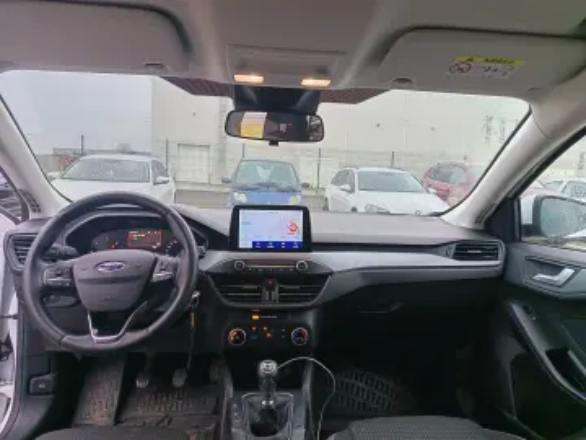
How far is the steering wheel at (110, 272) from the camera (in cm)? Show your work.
Edge pixels: (22, 272), (198, 272)
True size ≈ 40.2 cm
Size in pixels = 198 - 22 = 176 px
Focal length ≈ 410 px
Depth = focal length · true size / size in pixels = 410 · 40.2 / 176 = 93.6 cm
